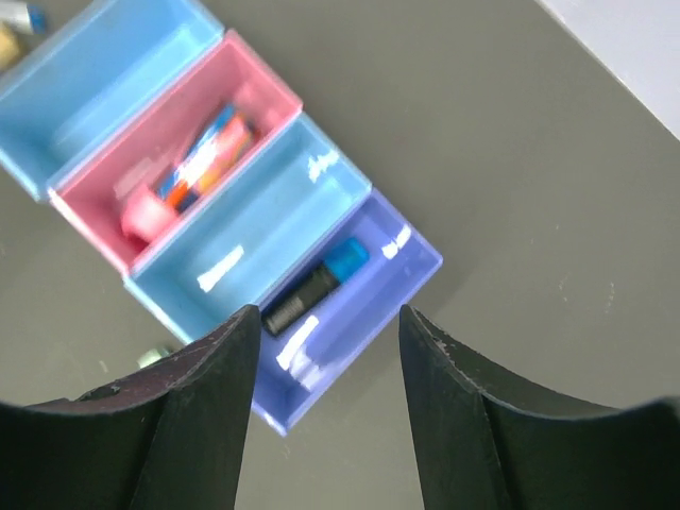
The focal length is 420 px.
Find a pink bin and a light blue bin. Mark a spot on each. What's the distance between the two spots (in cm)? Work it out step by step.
Pink bin: at (260, 90), depth ≈ 33.5 cm
Light blue bin: at (266, 208), depth ≈ 35.6 cm
Offset across the image ≈ 9.3 cm
Depth offset = 35.6 − 33.5 = 2.1 cm
Total distance = √(offset across the image² + depth offset²) = √(9.3² + 2.1²) = 9.5 cm
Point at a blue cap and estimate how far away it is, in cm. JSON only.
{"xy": [346, 258], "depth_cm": 34.5}
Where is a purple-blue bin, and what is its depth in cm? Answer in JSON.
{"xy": [409, 278], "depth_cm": 32.8}
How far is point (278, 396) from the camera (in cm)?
33.0
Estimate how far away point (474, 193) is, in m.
0.38
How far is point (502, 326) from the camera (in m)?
0.38
